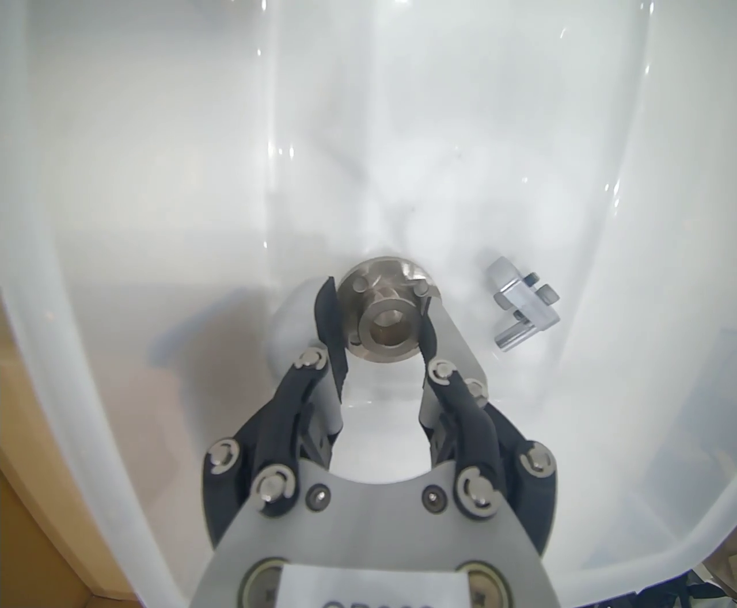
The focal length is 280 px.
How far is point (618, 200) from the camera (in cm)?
13.6
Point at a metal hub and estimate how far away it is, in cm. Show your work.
Location: (382, 294)
Edges: (363, 358), (401, 258)
Span in the image = √((401 - 363)² + (358 - 258)²) = 107 px
True span ≈ 5.4 cm
Depth = focal length × true span / span in the image = 280 × 5.4 / 107 = 14.1 cm
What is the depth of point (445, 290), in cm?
14.6
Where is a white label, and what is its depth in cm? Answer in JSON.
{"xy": [303, 585], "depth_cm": 4.7}
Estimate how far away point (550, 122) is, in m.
0.12
